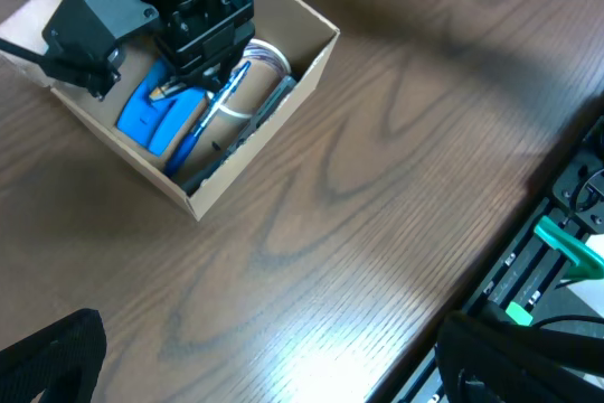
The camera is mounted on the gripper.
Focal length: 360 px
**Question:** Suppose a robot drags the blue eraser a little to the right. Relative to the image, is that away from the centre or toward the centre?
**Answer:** Toward the centre

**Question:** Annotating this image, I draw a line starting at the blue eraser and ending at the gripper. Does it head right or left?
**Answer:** Right

